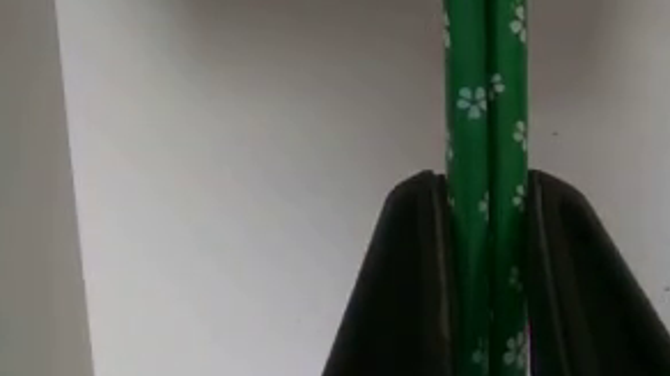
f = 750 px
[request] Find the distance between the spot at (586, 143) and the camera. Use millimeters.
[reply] 181 millimeters
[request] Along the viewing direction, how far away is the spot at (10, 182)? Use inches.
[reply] 7 inches
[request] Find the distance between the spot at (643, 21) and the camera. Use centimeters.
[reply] 17 centimeters
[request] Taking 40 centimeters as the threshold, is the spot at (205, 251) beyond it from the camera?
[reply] no
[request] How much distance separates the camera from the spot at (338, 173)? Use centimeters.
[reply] 19 centimeters
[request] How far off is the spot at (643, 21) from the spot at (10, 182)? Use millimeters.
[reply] 150 millimeters
